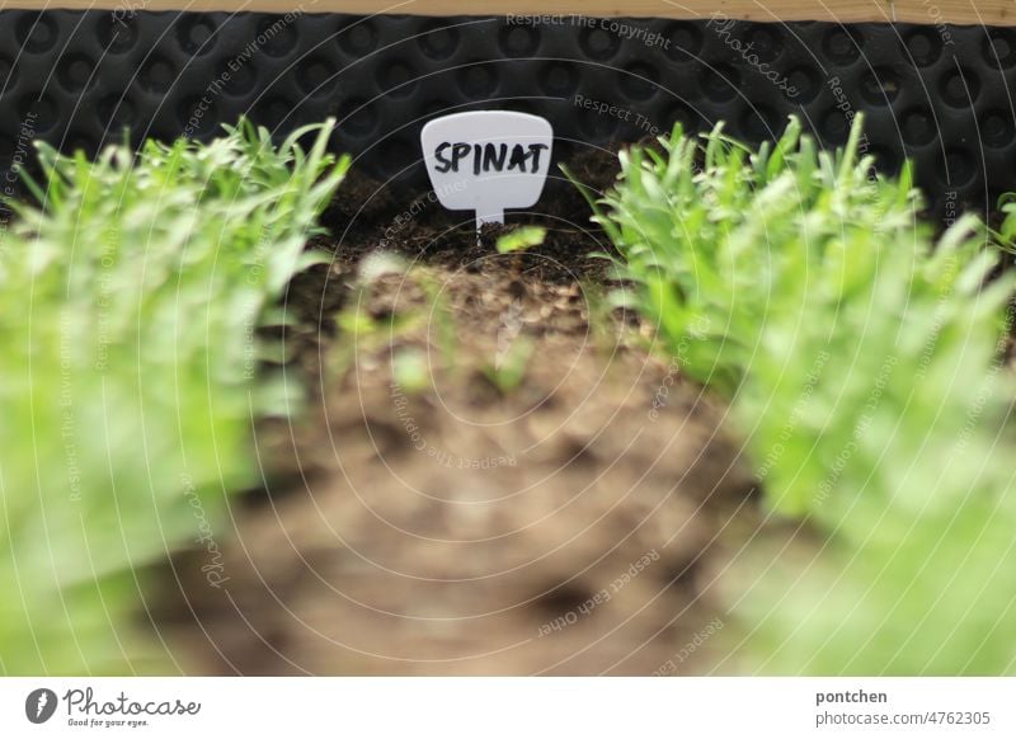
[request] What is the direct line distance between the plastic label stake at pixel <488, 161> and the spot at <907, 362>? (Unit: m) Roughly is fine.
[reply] 0.22m
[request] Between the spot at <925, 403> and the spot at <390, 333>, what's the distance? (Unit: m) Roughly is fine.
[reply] 0.22m
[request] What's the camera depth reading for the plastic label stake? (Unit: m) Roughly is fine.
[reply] 0.66m
